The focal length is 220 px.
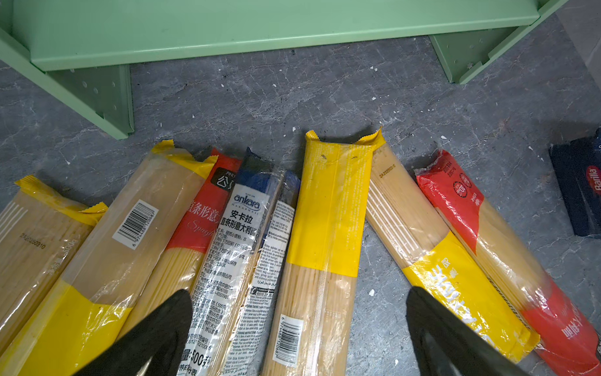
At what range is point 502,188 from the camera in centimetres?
33.6

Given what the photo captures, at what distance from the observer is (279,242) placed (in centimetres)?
24.0

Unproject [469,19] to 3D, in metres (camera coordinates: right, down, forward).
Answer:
(0.179, -0.167, 0.225)

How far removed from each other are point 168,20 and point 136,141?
6.10 inches

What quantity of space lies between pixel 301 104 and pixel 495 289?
333 mm

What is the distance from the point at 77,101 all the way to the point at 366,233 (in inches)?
12.64

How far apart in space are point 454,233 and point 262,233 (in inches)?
9.44

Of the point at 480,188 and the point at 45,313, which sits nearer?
the point at 45,313

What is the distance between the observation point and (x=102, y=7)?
0.531 feet

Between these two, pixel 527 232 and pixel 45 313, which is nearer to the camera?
pixel 45 313

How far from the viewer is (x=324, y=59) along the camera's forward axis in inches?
13.24

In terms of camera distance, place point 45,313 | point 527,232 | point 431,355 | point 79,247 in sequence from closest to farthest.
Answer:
point 431,355 < point 45,313 < point 79,247 < point 527,232

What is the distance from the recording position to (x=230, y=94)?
0.30 metres

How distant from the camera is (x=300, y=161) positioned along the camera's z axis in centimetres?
29.4

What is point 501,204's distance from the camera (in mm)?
330

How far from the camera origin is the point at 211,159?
0.24 metres

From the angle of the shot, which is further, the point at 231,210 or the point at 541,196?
the point at 541,196

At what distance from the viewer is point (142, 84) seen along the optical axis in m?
0.28

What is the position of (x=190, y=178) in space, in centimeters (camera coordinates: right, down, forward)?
(-11.3, -1.0, 22.4)

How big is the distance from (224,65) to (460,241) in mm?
386

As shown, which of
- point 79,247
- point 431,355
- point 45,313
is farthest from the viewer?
point 79,247

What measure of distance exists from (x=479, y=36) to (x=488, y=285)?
12.59 inches

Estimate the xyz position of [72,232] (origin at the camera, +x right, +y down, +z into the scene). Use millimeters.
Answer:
(-223, 41, 215)
